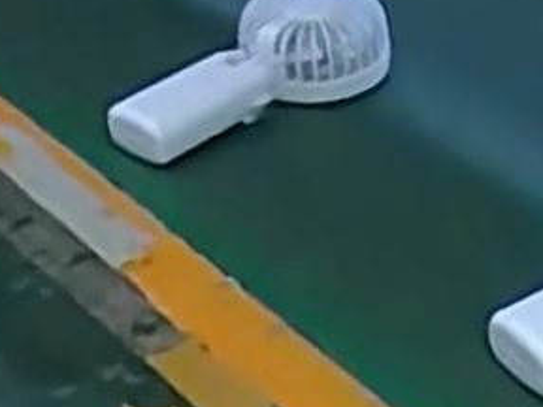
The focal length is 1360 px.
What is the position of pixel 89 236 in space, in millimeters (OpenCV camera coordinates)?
(-85, 15, 651)

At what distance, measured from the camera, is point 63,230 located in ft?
2.146

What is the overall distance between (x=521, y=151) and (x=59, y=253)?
292 mm

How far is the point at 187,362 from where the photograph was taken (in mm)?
570

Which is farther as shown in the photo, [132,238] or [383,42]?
[383,42]

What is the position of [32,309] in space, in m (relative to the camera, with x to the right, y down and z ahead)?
(-0.106, 0.048, 0.624)

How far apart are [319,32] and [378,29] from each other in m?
0.037

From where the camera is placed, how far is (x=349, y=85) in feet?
2.534

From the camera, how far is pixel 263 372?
22.13 inches

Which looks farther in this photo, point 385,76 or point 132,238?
point 385,76

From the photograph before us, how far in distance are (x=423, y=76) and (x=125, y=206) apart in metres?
0.231

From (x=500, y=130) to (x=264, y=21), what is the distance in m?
0.153

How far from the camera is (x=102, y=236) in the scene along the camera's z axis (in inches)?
25.61

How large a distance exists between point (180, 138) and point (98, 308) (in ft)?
0.471

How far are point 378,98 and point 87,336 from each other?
24.7 centimetres

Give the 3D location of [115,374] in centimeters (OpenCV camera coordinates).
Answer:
(-6.2, 6.9, 56.1)

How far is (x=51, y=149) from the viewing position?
2.339 feet

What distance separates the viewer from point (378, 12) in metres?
0.779

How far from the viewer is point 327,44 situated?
0.765m

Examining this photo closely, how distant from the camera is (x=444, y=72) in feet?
2.738
